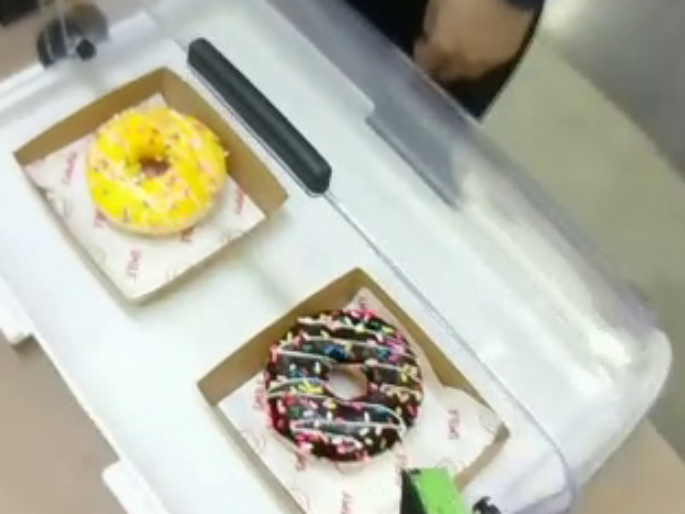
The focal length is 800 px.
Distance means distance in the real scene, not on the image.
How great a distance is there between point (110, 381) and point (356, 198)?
0.673 feet

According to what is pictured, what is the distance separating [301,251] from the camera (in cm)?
52.8

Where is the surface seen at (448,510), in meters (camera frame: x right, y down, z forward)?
(0.017, 0.040, 0.121)

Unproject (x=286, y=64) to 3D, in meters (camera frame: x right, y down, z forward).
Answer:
(-0.028, -0.099, 0.403)

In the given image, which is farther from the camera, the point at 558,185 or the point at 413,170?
the point at 558,185

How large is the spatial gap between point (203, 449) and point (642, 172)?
1.429 metres

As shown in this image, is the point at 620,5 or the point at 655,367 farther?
the point at 620,5

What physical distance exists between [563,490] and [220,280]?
0.890ft

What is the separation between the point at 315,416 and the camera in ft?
1.445

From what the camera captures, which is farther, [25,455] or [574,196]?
[574,196]

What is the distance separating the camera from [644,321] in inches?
15.13

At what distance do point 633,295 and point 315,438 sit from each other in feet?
0.621

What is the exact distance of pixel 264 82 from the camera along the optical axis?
394 mm

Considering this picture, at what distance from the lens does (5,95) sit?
20.75 inches

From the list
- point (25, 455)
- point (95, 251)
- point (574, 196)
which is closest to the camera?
point (25, 455)

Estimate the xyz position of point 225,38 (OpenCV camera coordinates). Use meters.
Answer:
(-0.059, -0.113, 0.396)

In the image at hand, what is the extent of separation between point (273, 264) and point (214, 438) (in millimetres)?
123

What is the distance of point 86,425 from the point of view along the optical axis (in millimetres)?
458

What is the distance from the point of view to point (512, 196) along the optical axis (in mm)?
387

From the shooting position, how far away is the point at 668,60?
1.847m

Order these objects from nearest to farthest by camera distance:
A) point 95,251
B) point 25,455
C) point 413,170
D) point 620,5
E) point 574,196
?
point 413,170, point 25,455, point 95,251, point 574,196, point 620,5

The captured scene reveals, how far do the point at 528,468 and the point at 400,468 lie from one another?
77 millimetres

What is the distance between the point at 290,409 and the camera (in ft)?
1.450
